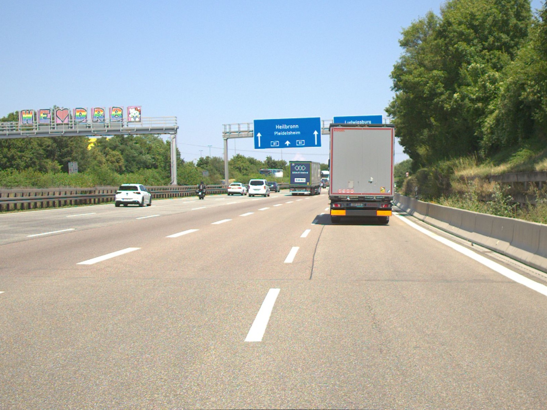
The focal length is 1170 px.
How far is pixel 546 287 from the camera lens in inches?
734

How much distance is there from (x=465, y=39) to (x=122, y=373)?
4991 centimetres

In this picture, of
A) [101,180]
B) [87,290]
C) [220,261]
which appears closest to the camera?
[87,290]

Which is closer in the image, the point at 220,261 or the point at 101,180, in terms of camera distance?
the point at 220,261

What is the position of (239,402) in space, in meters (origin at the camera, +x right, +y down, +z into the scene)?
(-0.24, 1.42, 8.45)

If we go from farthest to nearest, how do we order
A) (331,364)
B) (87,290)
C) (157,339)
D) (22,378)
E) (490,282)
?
(490,282)
(87,290)
(157,339)
(331,364)
(22,378)

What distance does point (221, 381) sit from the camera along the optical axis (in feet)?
31.2

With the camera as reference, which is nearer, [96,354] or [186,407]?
[186,407]

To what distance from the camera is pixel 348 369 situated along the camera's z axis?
33.4 ft

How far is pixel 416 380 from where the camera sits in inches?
377

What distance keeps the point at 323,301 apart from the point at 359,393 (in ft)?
22.9

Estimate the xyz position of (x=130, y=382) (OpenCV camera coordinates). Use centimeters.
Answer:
(-114, 140, 933)

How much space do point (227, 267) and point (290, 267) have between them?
1.22 meters

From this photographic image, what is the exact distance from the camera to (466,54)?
187ft

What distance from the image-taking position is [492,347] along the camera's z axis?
1163 centimetres

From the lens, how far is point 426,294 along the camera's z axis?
17202 millimetres

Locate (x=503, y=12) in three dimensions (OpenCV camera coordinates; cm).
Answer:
(1118, -930, 5679)

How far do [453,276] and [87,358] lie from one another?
36.0ft

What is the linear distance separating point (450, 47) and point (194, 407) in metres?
51.8

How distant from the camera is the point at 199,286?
1824 centimetres

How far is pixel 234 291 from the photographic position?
17398 mm

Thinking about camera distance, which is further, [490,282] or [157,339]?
[490,282]

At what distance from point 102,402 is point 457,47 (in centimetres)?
5196
